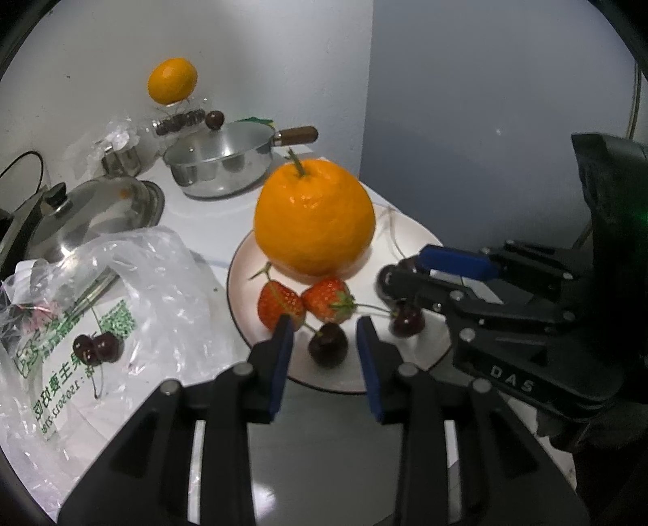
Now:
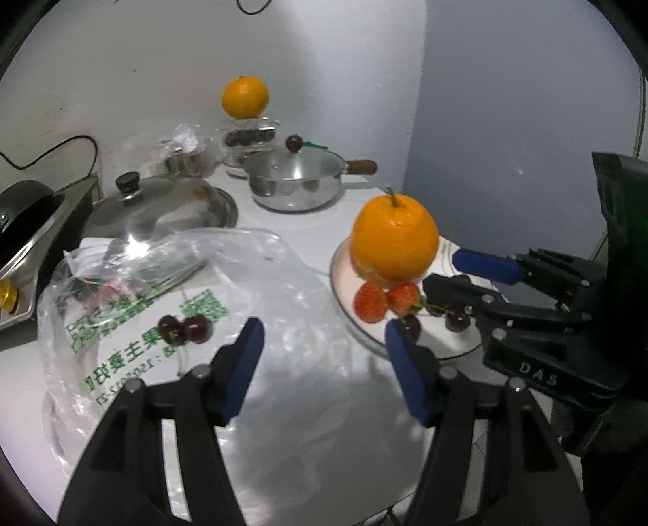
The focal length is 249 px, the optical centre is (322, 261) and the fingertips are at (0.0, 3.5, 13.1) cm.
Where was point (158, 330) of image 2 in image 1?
[74, 351]
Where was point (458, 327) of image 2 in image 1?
[405, 332]
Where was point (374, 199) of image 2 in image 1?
[279, 171]
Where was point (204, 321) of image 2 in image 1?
[114, 338]
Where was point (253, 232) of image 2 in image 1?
[148, 233]
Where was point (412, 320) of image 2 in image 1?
[335, 329]
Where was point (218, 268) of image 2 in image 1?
[123, 277]
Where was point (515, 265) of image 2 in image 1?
[488, 260]
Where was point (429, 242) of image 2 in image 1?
[354, 220]
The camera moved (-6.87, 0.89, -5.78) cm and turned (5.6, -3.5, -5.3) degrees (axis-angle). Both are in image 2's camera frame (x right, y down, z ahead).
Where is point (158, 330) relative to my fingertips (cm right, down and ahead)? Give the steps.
Match in image 1: (74, 351)
Lens distortion: too large to triangulate
Estimated depth ≈ 18.8 cm
Right of the camera ≈ -15.4 cm
Down from the camera ≈ 6.4 cm
Offset = (right, down, depth) - fingertips = (-15.4, 6.4, 18.8) - (0.0, 3.5, 13.1) = (-15.4, 2.9, 5.7) cm
If I closed now, would that point be between the fingertips? no
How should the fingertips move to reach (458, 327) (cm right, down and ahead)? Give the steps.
Match in image 1: (405, 332)
Lens distortion: too large to triangulate
Estimated depth ≈ 21.2 cm
Right of the camera ≈ 13.3 cm
Down from the camera ≈ 6.6 cm
Offset = (right, down, depth) - fingertips = (13.3, 6.6, 21.2) - (0.0, 3.5, 13.1) = (13.3, 3.1, 8.1) cm
If I closed now, would that point be between the fingertips? no
